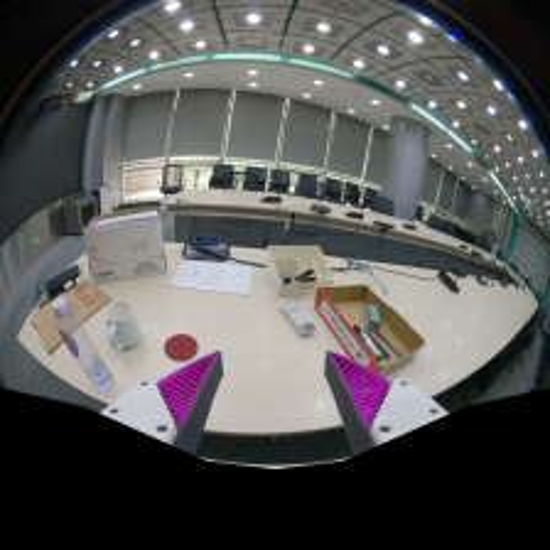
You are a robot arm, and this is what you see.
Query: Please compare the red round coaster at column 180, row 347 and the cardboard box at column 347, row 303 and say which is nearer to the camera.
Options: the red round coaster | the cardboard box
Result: the red round coaster
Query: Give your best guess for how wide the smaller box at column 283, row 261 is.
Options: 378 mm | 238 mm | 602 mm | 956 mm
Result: 238 mm
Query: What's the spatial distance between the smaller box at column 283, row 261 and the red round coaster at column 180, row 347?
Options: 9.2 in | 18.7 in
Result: 18.7 in
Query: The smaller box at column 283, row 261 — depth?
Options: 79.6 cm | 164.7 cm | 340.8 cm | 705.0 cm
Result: 79.6 cm
